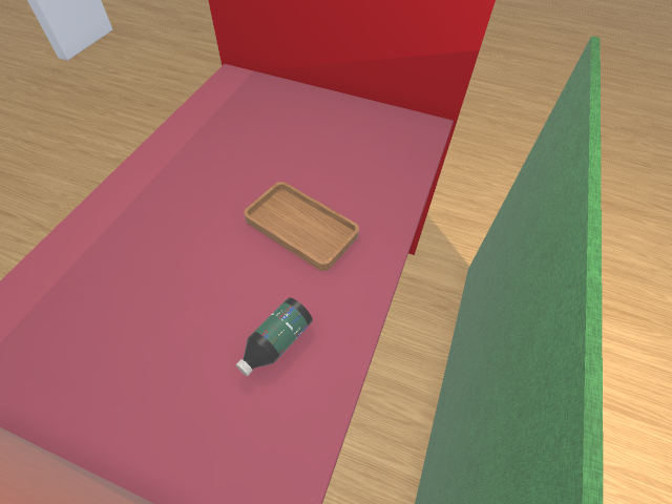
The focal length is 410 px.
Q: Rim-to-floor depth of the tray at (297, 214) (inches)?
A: approx. 0.7 in
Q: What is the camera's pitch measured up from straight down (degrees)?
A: approx. 36 deg
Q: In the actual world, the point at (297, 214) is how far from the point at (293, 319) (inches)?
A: approx. 12.5 in
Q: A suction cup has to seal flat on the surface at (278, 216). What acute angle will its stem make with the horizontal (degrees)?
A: approx. 90 deg
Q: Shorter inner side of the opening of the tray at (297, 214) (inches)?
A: approx. 5.0 in
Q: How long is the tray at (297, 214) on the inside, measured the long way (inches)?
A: approx. 9.4 in
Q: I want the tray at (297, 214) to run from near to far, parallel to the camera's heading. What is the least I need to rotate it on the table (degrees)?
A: approx. 56 deg
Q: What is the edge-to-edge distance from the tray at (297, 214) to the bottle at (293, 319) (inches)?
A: approx. 4.6 in
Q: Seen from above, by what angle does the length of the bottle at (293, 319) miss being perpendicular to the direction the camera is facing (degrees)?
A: approx. 51 deg
